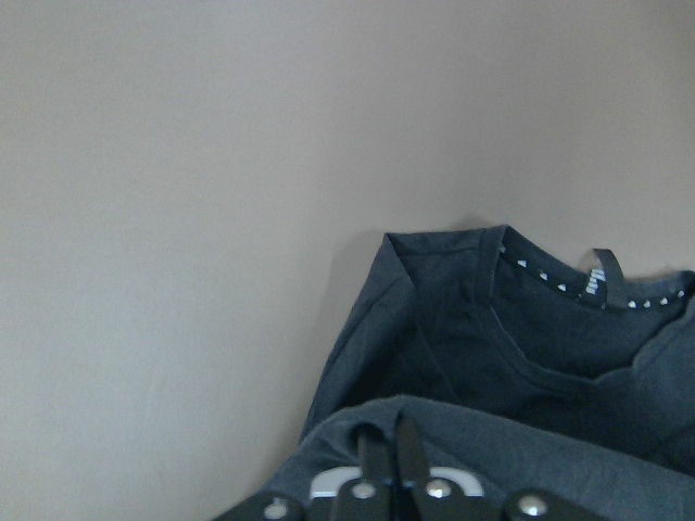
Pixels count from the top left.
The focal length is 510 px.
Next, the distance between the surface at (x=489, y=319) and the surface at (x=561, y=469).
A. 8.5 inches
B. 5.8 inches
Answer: B
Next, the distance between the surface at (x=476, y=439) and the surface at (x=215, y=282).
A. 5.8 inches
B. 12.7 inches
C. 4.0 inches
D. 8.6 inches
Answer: D
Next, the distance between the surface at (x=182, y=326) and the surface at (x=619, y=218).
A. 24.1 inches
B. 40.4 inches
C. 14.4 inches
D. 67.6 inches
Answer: C
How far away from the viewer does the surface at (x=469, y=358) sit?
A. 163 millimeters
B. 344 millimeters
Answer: B
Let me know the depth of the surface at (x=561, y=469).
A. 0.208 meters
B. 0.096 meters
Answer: A
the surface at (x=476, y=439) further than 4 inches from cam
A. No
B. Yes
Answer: B
